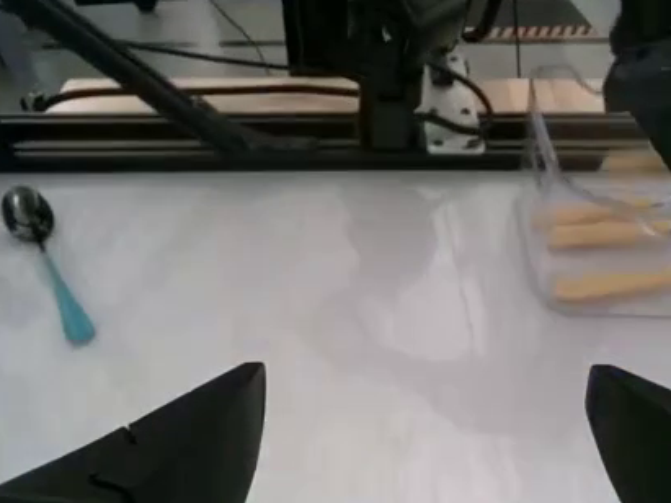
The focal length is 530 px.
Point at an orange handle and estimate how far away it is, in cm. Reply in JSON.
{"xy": [604, 234], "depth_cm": 42.1}
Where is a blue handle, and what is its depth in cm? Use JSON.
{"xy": [77, 325], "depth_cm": 36.1}
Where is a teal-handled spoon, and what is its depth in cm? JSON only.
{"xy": [26, 213], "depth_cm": 41.5}
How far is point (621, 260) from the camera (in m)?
0.412
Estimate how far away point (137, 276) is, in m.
0.397
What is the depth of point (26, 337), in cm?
35.7
